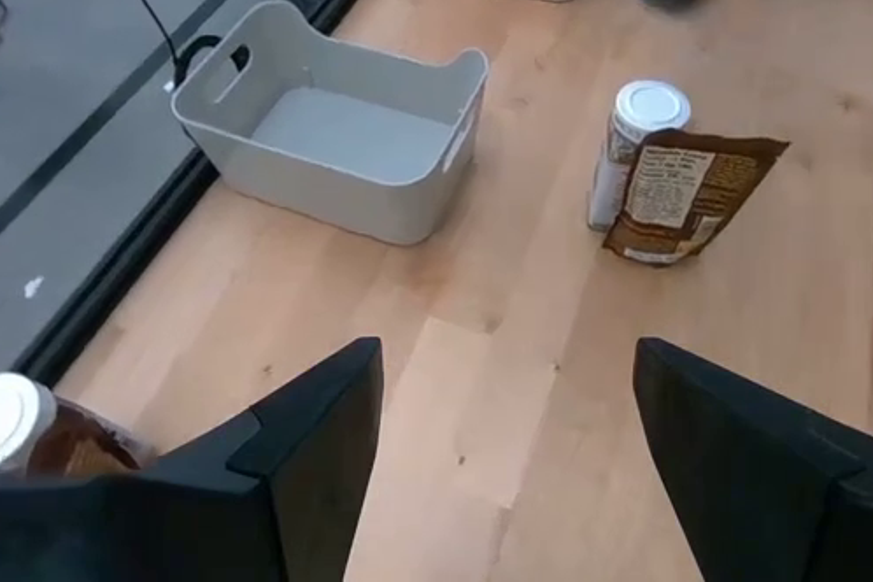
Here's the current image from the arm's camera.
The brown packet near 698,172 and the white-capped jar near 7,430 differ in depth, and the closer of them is the white-capped jar.
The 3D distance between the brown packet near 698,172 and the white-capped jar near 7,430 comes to 37 cm.
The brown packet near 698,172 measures 7 cm across.
